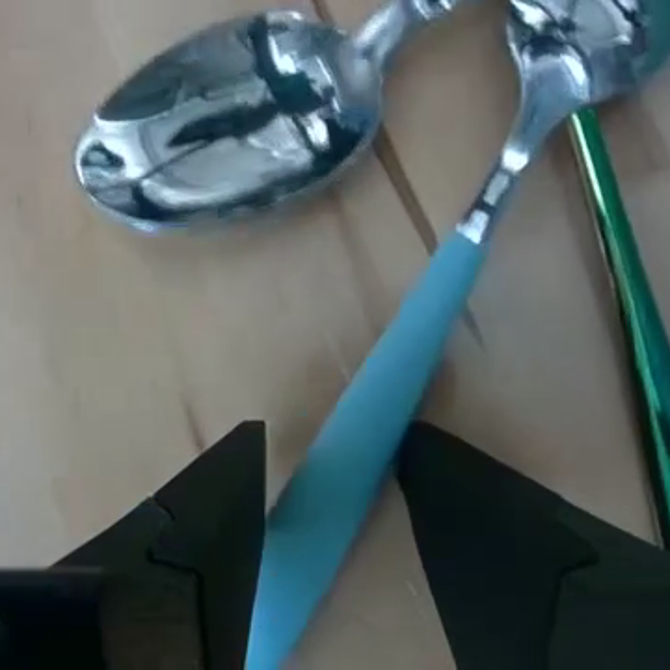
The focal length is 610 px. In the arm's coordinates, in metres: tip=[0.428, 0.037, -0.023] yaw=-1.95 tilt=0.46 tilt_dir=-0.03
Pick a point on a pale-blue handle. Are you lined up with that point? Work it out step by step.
Pale-blue handle: pixel (399, 380)
Where the gripper would land: (338, 445)
Error right in the picture ≈ 0.011 m
Error up in the picture ≈ 0.011 m
Picture right, in the arm's axes = (cos(yaw), sin(yaw)) = (cos(-1.95), sin(-1.95)) = (-0.370, -0.929)
Picture up, in the arm's axes = (-sin(yaw), cos(yaw)) = (0.929, -0.370)
Move = error right × picture right + error up × picture up = 0.011 × (-0.370, -0.929) + 0.011 × (0.929, -0.370) = (0.006, -0.014) m
New position = tip + move = (0.428, 0.037) + (0.006, -0.014) = (0.434, 0.023) m
Length of the move = √(0.006² + (-0.014)²) = 0.015 m
Lined up (within 0.02 m)? 0.015 < 0.02, so yes
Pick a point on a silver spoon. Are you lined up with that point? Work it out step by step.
Silver spoon: pixel (231, 121)
Where the gripper would land: (338, 445)
Error right in the picture ≈ -0.014 m
Error up in the picture ≈ 0.052 m
Picture right, in the arm's axes = (cos(yaw), sin(yaw)) = (cos(-1.95), sin(-1.95)) = (-0.370, -0.929)
Picture up, in the arm's axes = (-sin(yaw), cos(yaw)) = (0.929, -0.370)
Move = error right × picture right + error up × picture up = -0.014 × (-0.370, -0.929) + 0.052 × (0.929, -0.370) = (0.053, -0.006) m
New position = tip + move = (0.428, 0.037) + (0.053, -0.006) = (0.481, 0.031) m
Length of the move = √(0.053² + (-0.006)²) = 0.053 m
Lined up (within 0.02 m)? 0.053 ≥ 0.02, so no
